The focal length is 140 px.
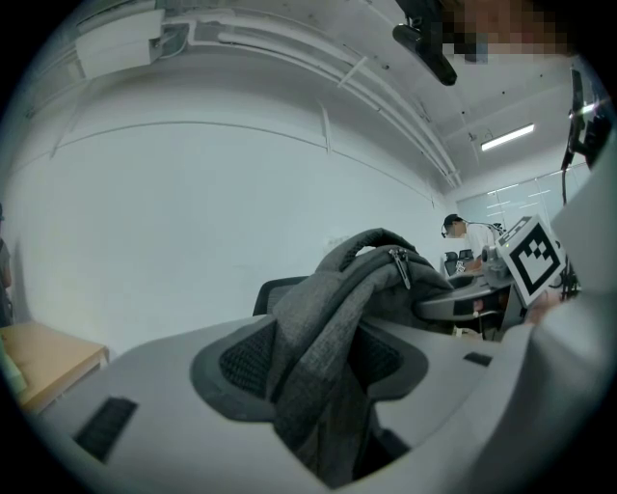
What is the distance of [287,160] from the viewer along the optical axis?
2.872ft

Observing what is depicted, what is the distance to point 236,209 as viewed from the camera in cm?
69.8

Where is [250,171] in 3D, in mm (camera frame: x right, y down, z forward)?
(-346, -440, 752)

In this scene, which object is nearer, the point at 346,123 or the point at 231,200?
the point at 231,200

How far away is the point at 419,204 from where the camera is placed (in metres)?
1.80

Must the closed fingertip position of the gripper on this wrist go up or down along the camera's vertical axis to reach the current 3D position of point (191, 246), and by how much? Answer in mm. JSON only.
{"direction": "up", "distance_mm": 57}

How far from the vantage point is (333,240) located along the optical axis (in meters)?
0.80

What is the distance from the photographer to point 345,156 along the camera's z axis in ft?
3.77

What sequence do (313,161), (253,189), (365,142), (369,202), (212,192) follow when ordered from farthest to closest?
(365,142) → (369,202) → (313,161) → (253,189) → (212,192)

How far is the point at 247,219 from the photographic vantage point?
71.9 centimetres

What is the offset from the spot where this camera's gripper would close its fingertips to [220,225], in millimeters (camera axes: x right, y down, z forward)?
(-453, -163, 543)

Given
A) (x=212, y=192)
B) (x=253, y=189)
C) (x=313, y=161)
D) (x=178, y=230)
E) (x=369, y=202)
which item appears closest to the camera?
(x=178, y=230)

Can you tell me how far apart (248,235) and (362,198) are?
3.092ft

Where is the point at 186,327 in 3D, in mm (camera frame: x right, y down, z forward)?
(-582, 379, 512)

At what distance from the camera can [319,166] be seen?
991 millimetres

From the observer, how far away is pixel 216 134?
67.0 cm

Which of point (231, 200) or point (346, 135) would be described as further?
point (346, 135)

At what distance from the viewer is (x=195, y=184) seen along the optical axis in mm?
606

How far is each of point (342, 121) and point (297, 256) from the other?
4.977ft

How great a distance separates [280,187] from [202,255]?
0.56 meters

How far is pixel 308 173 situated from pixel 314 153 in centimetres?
21.1

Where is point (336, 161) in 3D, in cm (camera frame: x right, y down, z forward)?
(22.0, -70.4, 108.4)

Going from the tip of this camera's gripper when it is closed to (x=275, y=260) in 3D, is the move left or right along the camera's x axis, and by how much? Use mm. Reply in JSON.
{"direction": "left", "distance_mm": 194}

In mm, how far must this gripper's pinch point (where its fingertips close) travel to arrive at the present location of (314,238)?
788

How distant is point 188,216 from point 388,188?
5.607 ft

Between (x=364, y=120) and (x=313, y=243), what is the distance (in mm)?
1890

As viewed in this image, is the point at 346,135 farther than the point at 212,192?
Yes
